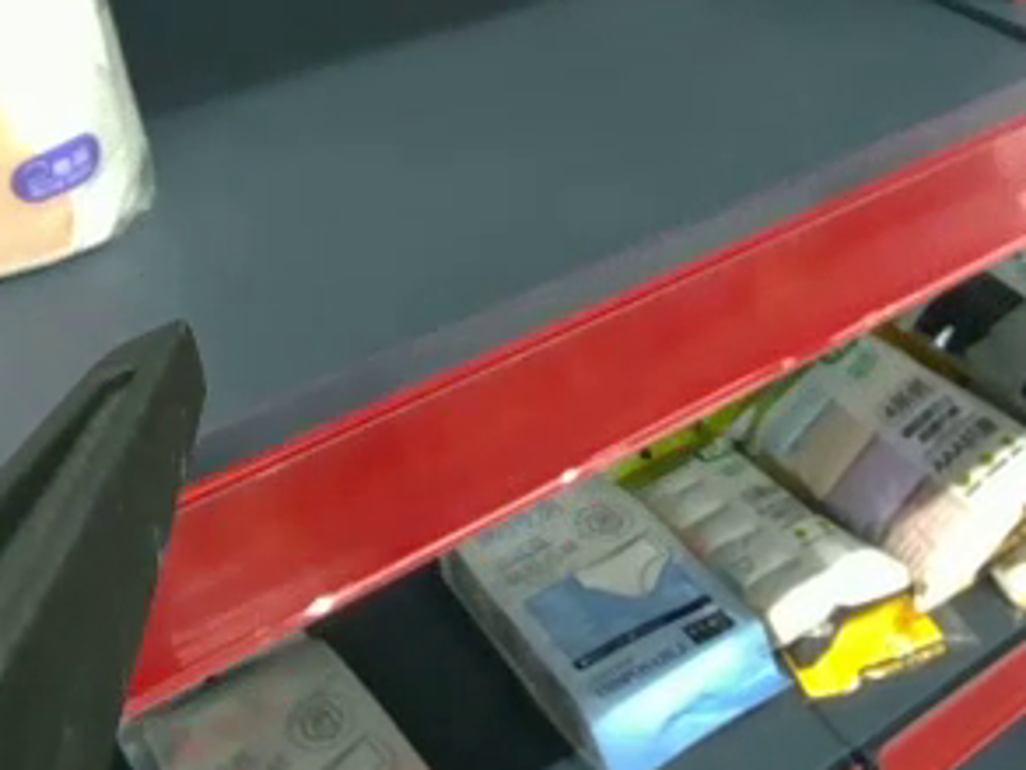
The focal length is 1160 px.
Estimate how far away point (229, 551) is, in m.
0.254
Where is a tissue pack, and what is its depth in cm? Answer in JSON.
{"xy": [639, 649], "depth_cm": 64.9}
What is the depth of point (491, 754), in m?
0.650
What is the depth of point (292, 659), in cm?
67.3
